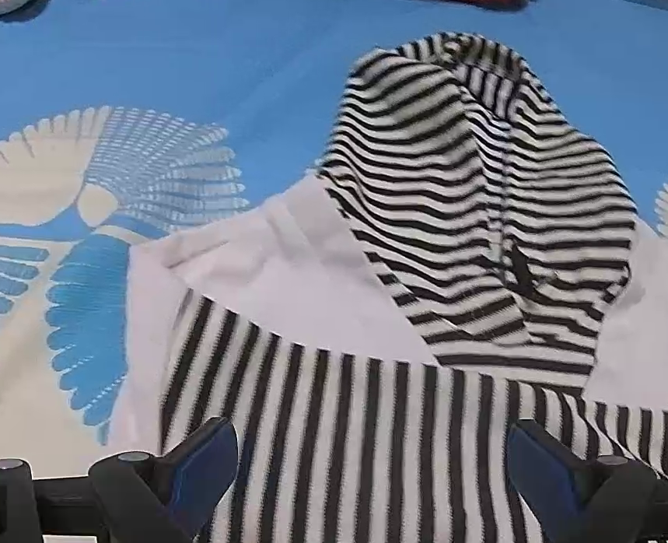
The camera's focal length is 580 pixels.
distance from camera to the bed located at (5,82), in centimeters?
approximately 49.8 centimeters
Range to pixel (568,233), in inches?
approximately 15.1 inches
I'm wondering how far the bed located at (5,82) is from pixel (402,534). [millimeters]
approximately 544 millimeters
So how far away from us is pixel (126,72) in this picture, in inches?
approximately 20.1 inches
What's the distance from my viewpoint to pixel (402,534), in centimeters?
approximately 25.9 centimeters
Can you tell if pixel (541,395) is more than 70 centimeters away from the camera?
no
